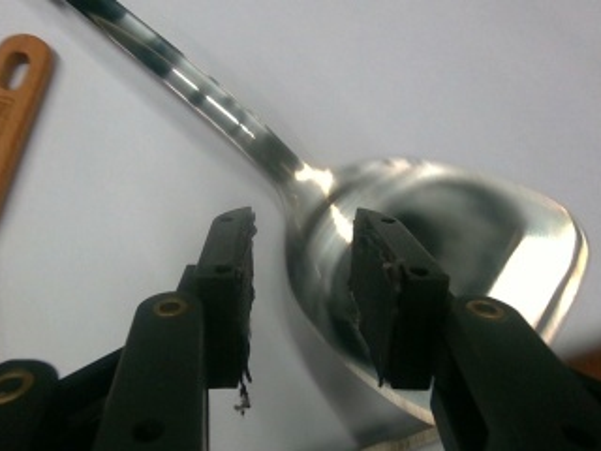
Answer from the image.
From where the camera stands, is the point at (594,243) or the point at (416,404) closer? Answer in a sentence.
That's the point at (416,404).
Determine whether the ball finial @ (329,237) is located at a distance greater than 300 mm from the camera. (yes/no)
I can't tell, because I don't see any ball finial.
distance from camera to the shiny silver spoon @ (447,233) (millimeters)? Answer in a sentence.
The depth is 183 mm.
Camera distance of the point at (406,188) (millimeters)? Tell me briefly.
187 mm from the camera.
